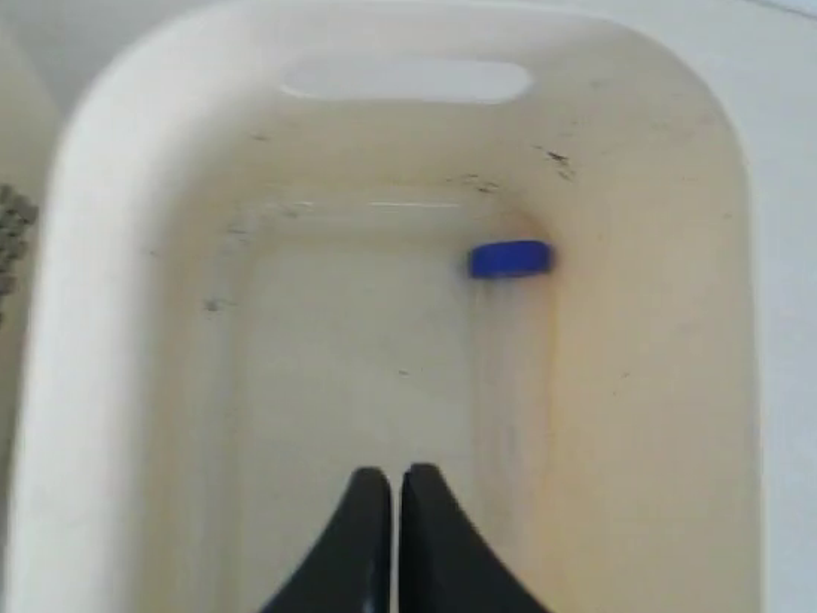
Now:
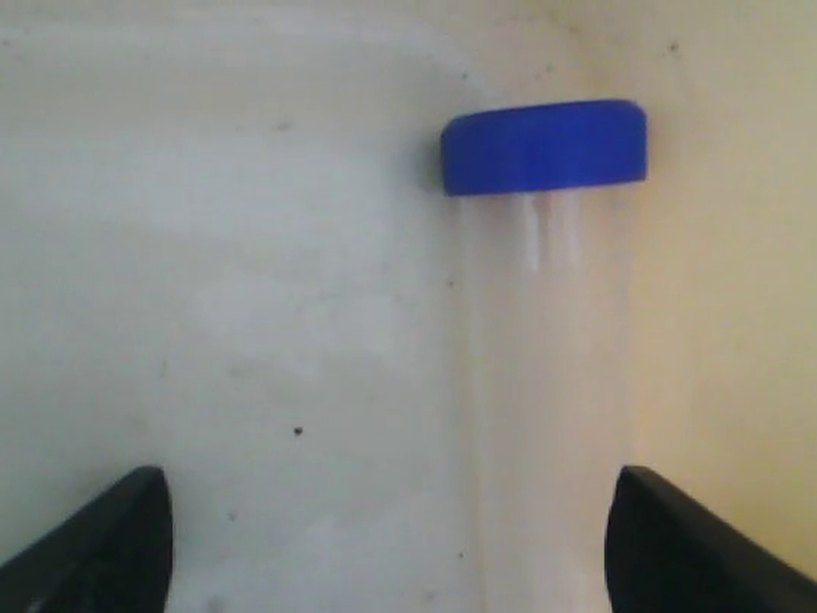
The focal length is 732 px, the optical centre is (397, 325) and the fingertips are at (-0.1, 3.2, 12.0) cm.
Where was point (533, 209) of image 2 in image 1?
[502, 283]
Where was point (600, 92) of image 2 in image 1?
[526, 236]
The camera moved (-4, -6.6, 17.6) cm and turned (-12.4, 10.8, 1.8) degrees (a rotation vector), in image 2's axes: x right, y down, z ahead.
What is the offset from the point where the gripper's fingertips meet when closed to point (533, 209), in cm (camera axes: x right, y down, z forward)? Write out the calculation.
In image 1: (502, 283)
Lens distortion: small
Without the rotation = (502, 283) rotated by (12.4, -10.8, -1.8) degrees = (360, 119)
Parallax in x = 360 - 533 = -173 px
Pixels from centre = 360 - 397 = -37 px
Depth = (focal length * move right - pixels from centre * move ahead) / parallax = (732 * (-4) - (-37) * 17.6) / (-173) = (-2928 - (-651.2)) / (-173) = -2276.8 / (-173) = 13.2 cm
Right of the camera = (x - centre x) * depth / focal length = (533 - 397) * 13.2 / 732 = 2.5 cm
Down from the camera = (y - centre y) * depth / focal length = (209 - 325) * 13.2 / 732 = -2.1 cm
From the fingertips = (right, down, depth) - fingertips = (2.5, -2.1, 13.2) - (-0.1, 3.2, 12.0) = (2.6, -5.3, 1.2) cm
Between the fingers? no
